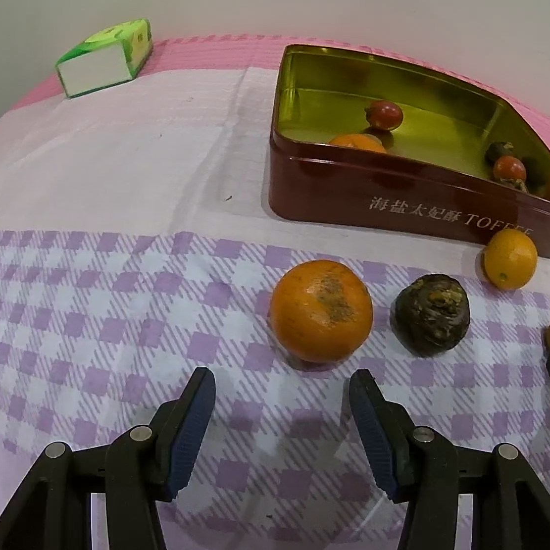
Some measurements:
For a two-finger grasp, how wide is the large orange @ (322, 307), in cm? I'd put it at 4.0 cm.
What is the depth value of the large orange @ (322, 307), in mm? Close to 110 mm.
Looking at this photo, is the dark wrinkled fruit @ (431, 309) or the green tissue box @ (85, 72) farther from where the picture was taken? The green tissue box, by depth.
